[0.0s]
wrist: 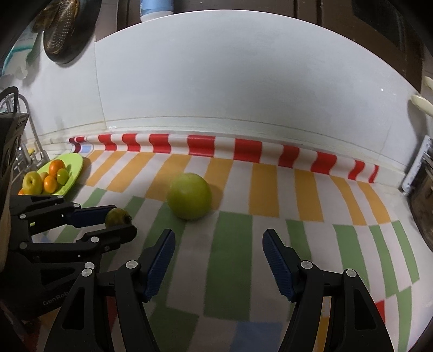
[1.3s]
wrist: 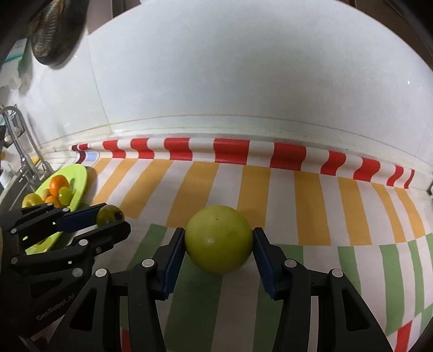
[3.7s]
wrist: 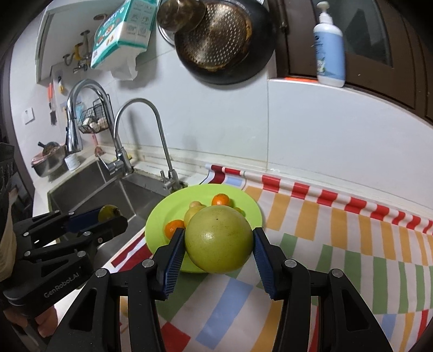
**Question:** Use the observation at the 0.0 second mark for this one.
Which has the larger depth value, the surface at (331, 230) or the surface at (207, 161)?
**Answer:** the surface at (207, 161)

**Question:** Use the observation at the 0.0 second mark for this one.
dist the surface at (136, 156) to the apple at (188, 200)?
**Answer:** roughly 18.3 centimetres

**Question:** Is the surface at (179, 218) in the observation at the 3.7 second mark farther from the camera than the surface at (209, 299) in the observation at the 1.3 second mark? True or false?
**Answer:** true

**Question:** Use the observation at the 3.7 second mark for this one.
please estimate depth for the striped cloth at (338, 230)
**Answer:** roughly 25.7 centimetres

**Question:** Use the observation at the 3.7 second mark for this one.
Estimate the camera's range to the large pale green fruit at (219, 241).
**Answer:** roughly 9.5 centimetres

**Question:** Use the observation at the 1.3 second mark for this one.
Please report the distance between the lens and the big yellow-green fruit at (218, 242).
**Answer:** roughly 9.5 centimetres

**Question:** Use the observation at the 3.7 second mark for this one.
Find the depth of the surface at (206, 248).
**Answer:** roughly 9.6 centimetres

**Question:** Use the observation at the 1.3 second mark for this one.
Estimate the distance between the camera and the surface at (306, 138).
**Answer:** roughly 19.1 centimetres

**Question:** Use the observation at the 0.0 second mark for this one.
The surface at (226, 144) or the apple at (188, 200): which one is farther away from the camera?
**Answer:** the surface at (226, 144)

